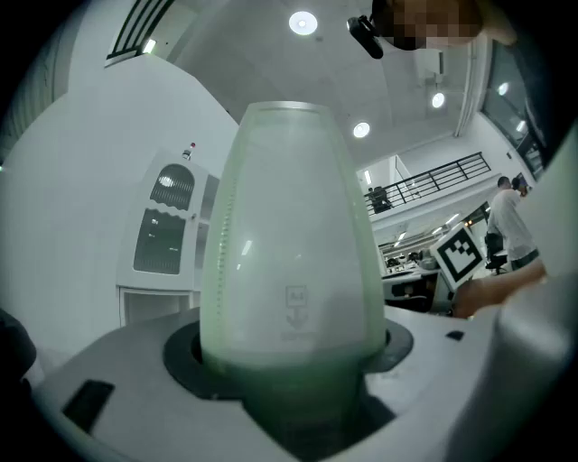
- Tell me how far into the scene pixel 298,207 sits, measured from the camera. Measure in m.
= 0.076
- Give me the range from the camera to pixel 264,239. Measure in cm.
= 7.0
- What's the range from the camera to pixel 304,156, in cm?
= 9.0
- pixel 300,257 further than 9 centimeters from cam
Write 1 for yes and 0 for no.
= 0
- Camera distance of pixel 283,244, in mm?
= 69
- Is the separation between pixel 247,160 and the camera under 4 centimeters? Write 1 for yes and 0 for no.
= 0
